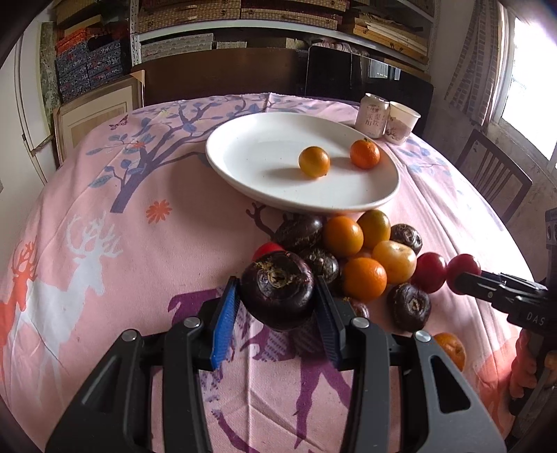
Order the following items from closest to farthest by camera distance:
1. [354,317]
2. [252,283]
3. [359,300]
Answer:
[354,317] → [252,283] → [359,300]

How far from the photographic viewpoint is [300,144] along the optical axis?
1.044ft

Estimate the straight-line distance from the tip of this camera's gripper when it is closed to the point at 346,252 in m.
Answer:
0.072

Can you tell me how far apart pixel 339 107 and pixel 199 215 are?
510 mm

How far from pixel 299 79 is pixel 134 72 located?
2.926 ft

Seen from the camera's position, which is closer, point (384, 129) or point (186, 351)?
point (186, 351)

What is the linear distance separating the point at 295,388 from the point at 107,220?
251 millimetres

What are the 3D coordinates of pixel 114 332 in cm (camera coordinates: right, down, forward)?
(-12.8, 8.2, 12.0)

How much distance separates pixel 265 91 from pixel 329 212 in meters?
1.082

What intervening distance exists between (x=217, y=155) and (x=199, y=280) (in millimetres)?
148

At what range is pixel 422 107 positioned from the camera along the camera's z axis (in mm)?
1055

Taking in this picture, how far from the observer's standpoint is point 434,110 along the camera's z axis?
3.443ft

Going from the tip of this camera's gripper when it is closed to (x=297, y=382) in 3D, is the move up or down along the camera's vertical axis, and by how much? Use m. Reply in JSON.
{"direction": "down", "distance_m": 0.068}

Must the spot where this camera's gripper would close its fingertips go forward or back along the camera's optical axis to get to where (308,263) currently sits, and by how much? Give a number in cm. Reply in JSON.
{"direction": "forward", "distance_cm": 2.0}

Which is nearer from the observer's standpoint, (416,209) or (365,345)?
(365,345)

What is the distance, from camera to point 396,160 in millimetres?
338

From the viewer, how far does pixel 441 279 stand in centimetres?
14.5

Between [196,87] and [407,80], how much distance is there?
50.27 inches

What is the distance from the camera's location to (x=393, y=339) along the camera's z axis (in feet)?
0.231

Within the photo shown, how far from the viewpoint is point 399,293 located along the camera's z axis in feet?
0.482

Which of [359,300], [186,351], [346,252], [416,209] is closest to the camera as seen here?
[186,351]

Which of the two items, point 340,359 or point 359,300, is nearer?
point 340,359

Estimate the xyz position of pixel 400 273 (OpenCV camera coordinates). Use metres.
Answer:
(0.102, 0.036, 0.152)

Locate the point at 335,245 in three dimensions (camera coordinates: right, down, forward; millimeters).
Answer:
(49, 13, 169)

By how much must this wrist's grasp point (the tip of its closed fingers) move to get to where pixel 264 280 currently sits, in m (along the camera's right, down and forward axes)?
(-0.006, -0.008, -0.020)

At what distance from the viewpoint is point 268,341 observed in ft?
0.451

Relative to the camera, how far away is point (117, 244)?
0.572 feet
